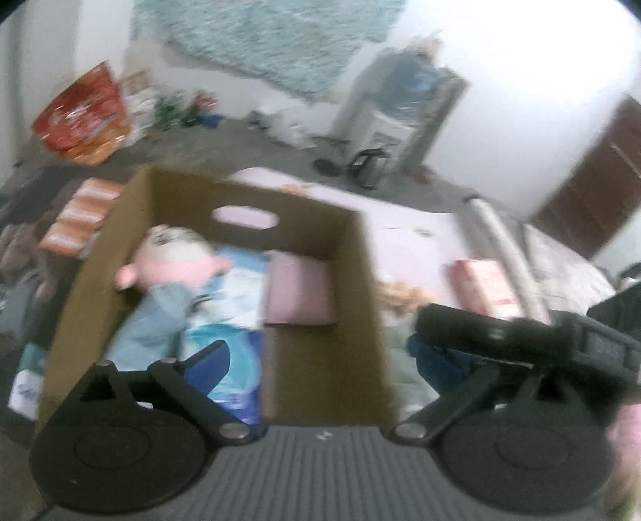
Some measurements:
What margin of depth does the pink sponge at (299, 293) have over the pink plush toy at (180, 257)?
[A] 9 cm
[B] 4 cm
A

The spot at pixel (176, 107) and the blue-white flat pack at (244, 281): which one is nearer to the camera?
[A] the spot at pixel (176, 107)
[B] the blue-white flat pack at (244, 281)
B

Report the point-to-point distance between the red-white pack at (485, 285) and the pink sponge at (299, 293).
[A] 24 cm
[B] 37 cm
B

hey which is further back, the brown cardboard box at (361, 289) or the light blue cloth at (148, 329)
[A] the brown cardboard box
[B] the light blue cloth
A

Would you say the spot at pixel (461, 53) or the red-white pack at (485, 285) is farther from the camera?
[A] the spot at pixel (461, 53)
[B] the red-white pack at (485, 285)
A

